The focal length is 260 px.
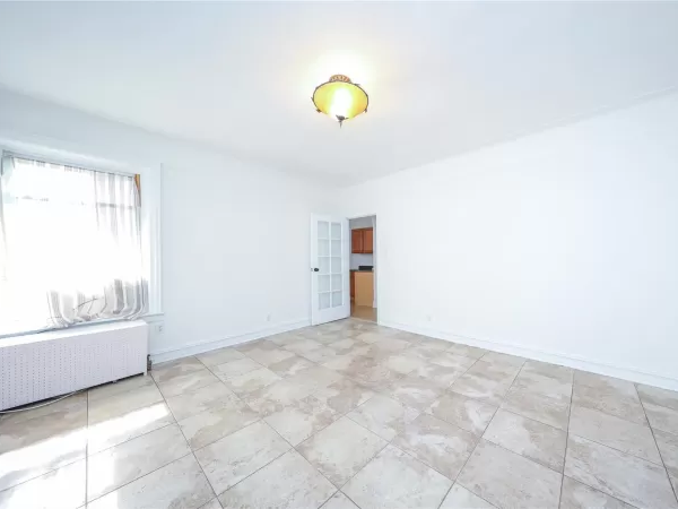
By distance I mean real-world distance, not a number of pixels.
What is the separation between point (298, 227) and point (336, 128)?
2178 millimetres

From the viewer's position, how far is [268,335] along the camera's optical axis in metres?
4.36

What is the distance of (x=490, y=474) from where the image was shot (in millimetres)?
1408

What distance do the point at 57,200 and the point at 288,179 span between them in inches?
107

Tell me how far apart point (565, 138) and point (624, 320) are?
2.04m

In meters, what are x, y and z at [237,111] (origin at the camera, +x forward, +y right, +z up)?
(2.75, -0.98, 1.45)

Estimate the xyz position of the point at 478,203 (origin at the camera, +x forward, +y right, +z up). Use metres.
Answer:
(3.39, 1.98, 0.72)

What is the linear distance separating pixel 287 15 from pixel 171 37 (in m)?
0.86

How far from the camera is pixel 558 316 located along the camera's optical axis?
2.71 meters

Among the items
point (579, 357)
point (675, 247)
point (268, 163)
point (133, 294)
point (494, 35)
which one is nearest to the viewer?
point (494, 35)

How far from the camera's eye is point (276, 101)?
2.52 metres

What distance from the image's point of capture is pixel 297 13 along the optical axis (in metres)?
1.60

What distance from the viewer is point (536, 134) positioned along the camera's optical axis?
2854mm

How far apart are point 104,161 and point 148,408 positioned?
263cm

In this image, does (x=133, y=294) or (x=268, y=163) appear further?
(x=268, y=163)

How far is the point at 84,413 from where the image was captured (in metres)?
2.42

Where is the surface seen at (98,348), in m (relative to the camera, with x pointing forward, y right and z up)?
(2.83, -2.32, -0.93)

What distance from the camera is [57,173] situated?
2987 millimetres

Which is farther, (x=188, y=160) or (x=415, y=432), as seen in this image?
(x=188, y=160)

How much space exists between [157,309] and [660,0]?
508 cm

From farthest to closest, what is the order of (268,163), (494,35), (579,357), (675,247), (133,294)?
1. (268,163)
2. (133,294)
3. (579,357)
4. (675,247)
5. (494,35)

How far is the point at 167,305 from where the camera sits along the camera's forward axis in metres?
3.52

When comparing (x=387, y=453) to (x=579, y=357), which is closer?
(x=387, y=453)
